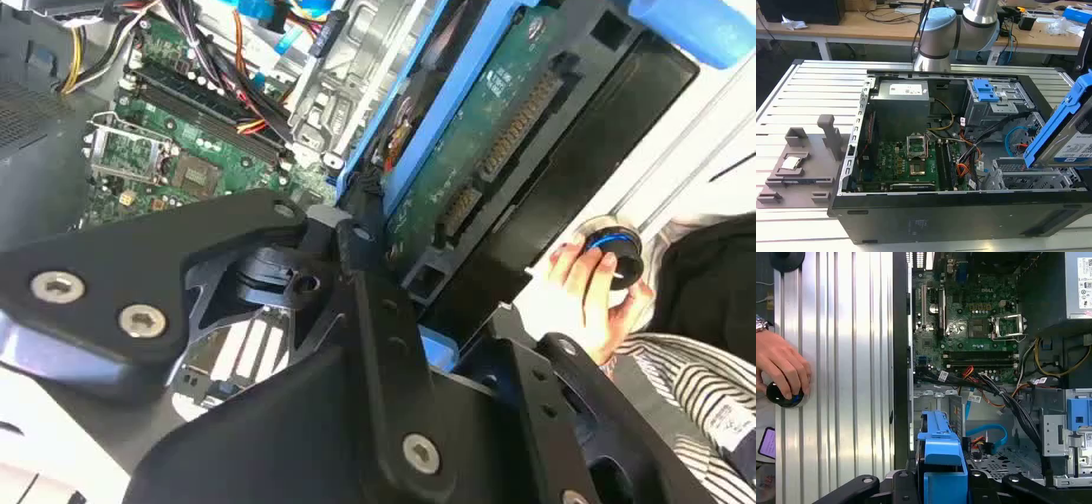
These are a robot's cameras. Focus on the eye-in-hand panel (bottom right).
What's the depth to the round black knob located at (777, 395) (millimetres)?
406 millimetres.
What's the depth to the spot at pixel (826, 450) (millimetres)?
458 millimetres.
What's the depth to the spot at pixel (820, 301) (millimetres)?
461 millimetres.
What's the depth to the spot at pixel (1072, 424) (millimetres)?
294 millimetres.
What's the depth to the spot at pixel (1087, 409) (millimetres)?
297 millimetres.
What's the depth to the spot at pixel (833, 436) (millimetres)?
459 millimetres.
